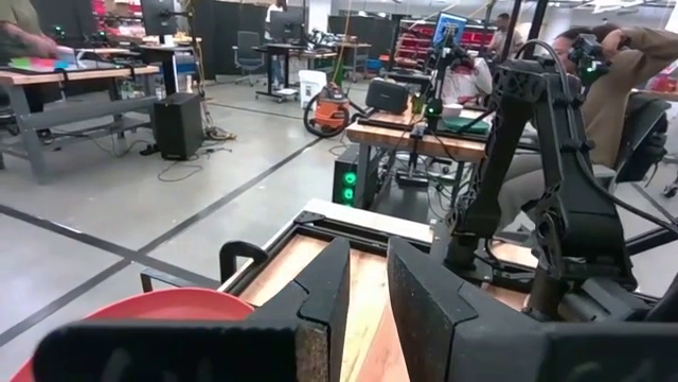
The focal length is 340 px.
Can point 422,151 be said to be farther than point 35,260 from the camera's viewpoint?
No

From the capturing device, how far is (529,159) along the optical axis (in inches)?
63.70

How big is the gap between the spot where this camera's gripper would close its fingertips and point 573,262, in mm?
341

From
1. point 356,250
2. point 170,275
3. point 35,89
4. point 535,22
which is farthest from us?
point 35,89

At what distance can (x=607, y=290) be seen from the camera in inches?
12.80

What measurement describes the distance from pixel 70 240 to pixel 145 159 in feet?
4.751

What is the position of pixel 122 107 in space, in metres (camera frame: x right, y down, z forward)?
(-2.076, -0.817, 3.224)

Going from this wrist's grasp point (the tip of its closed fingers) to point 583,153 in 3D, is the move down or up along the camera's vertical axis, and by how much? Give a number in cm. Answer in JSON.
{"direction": "up", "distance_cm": 6.7}

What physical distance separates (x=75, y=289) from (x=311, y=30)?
4.844 meters

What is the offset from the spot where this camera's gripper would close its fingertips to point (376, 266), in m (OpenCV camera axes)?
(0.064, 0.133, 0.605)

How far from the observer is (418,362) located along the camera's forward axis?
7.6 centimetres

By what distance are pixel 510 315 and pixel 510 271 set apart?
724 millimetres

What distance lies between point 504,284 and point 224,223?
2.152m

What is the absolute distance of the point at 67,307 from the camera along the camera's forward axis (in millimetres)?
1648

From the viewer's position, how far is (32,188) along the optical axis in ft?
8.850

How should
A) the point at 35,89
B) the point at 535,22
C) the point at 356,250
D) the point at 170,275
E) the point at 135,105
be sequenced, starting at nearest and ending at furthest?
the point at 356,250 → the point at 535,22 → the point at 170,275 → the point at 35,89 → the point at 135,105

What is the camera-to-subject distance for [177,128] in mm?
3352

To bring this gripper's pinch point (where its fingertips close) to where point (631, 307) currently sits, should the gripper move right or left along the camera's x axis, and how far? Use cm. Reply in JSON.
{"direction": "right", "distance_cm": 24.7}

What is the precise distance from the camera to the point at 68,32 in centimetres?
348.4

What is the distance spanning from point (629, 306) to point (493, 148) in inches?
12.66

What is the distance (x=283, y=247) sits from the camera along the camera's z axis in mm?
751

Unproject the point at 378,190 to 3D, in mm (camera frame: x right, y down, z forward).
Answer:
(289, -26, 2645)

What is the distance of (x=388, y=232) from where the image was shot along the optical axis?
2.663 ft

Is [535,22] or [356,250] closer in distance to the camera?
[356,250]

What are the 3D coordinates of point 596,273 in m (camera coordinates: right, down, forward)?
(0.264, 0.082, 0.349)

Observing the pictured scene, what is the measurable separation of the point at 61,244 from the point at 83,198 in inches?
25.48
